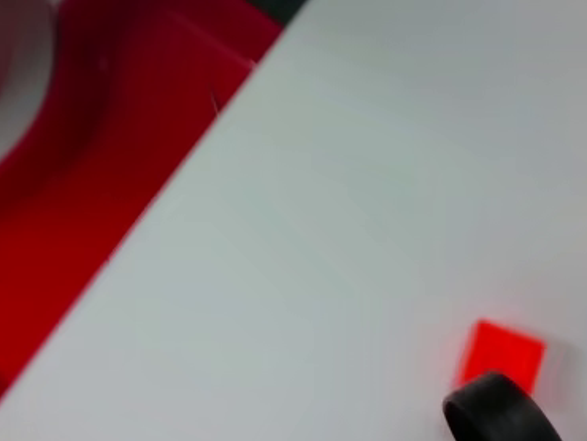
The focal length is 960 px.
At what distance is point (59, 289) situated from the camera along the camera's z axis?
0.739 metres

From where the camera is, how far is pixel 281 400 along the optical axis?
23.1 centimetres

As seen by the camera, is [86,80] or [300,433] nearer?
[300,433]

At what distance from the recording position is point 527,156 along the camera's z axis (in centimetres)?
24.6

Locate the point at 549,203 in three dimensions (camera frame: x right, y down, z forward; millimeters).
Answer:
(63, -4, 243)

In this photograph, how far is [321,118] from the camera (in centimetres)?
24.7

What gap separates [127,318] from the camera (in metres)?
0.234

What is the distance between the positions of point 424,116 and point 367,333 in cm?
5.8

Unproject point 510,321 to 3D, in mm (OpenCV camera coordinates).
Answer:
(51, 24, 237)

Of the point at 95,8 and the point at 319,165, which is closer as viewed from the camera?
the point at 319,165

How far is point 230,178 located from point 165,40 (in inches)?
22.49

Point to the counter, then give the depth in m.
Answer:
[370,189], 0.243 m

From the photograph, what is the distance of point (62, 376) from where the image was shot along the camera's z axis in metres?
0.230

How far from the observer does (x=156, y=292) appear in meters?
0.235

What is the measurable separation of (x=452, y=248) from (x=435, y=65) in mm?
48

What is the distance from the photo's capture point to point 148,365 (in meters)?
0.231

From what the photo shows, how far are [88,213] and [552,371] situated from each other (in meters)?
0.567

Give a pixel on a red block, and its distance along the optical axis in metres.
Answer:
(500,352), 0.224 metres
